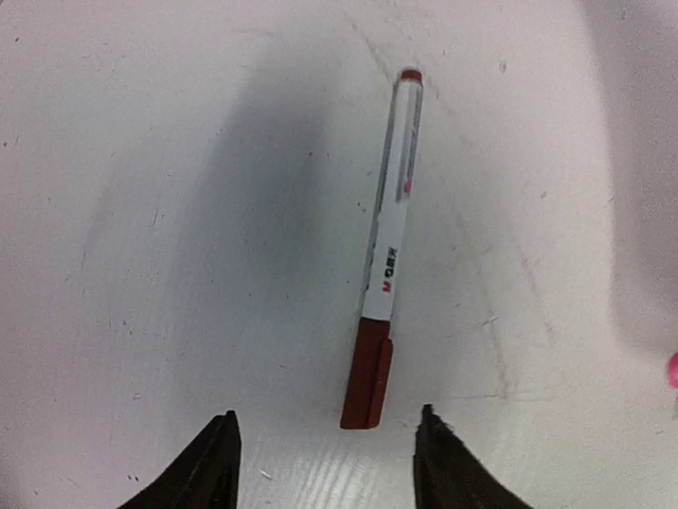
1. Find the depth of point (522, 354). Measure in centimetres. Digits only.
12.7
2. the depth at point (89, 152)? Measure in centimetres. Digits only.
13.3
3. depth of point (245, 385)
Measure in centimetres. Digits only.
12.4
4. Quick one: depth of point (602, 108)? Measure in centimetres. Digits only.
14.3
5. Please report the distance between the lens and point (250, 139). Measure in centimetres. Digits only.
13.5
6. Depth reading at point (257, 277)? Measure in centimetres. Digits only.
12.8
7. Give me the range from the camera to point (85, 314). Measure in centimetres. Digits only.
12.5
